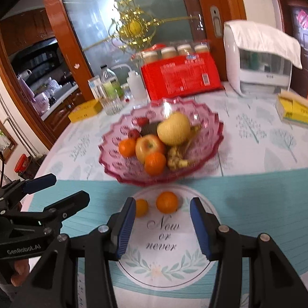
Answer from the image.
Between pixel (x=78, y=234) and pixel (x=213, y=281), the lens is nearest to pixel (x=213, y=281).
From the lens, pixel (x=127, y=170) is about 12 in away.
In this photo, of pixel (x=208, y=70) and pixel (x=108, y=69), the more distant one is pixel (x=108, y=69).
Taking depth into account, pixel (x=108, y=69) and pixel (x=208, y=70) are 17 in apart.
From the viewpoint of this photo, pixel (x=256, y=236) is 7 in away.
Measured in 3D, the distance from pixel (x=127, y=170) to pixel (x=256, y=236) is 11 in.
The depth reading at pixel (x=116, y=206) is 11 in.
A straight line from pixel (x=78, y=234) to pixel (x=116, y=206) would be 5 in long.
